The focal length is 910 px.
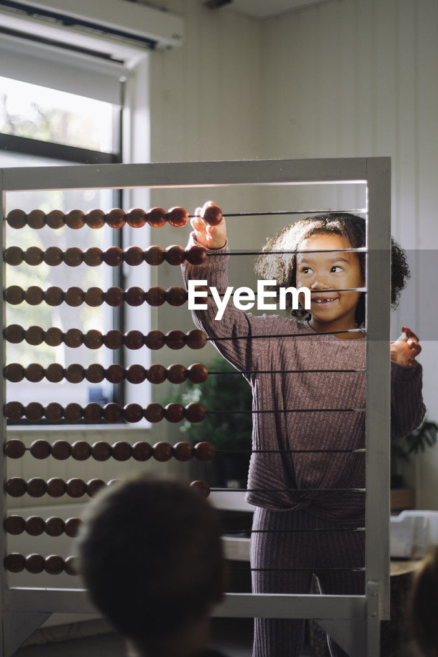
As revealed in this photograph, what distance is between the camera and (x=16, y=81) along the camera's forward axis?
11.3 ft

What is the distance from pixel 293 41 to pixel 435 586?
10.9ft

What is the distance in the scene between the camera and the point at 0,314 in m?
1.85

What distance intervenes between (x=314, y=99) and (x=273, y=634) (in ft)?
8.75

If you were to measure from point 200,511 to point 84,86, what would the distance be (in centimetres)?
290

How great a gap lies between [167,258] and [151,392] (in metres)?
1.93

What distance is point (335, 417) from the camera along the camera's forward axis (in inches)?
72.0

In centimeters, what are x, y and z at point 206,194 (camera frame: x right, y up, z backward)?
(-5, 54, -365)

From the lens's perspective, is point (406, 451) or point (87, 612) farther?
point (406, 451)

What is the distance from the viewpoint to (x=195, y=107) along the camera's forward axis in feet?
12.7

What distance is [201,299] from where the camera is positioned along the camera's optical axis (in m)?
1.82

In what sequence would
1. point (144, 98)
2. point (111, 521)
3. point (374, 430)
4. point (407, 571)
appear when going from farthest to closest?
point (144, 98) > point (407, 571) > point (374, 430) > point (111, 521)

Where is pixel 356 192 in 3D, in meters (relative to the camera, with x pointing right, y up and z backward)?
(0.56, 0.55, -3.65)

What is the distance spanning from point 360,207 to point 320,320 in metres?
1.62

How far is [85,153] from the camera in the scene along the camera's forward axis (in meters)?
3.70

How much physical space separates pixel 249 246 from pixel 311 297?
159cm

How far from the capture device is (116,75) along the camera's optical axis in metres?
3.74

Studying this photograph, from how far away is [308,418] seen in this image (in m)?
1.83

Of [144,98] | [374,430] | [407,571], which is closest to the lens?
[374,430]

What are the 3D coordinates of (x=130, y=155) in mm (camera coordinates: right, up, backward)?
(-371, 724, -3794)

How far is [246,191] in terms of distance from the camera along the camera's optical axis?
3.73m

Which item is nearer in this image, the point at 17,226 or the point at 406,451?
the point at 17,226

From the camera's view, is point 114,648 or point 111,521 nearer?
point 111,521
